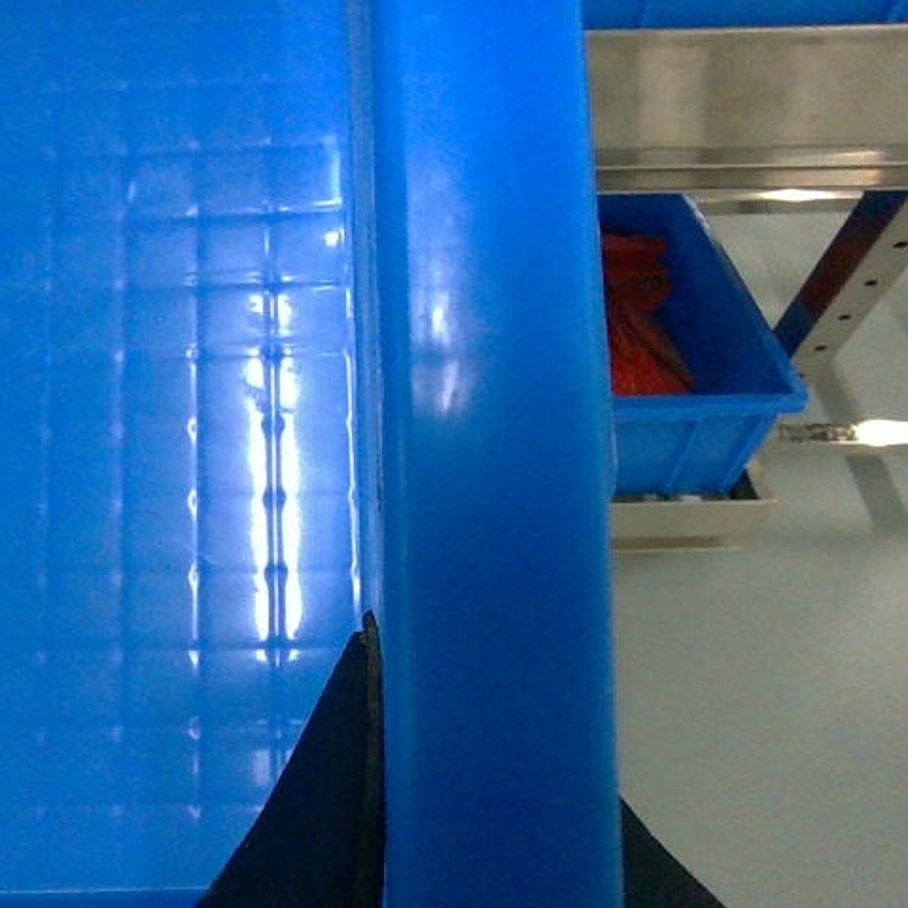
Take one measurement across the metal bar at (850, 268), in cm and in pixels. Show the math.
True span ~ 7.5 cm
Endpoints: (827, 250), (882, 293)
Span in the image = sqrt((882 - 827)**2 + (293 - 250)**2) = 70 px
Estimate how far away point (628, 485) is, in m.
0.901
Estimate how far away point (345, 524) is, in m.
0.222
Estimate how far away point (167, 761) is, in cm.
20.7
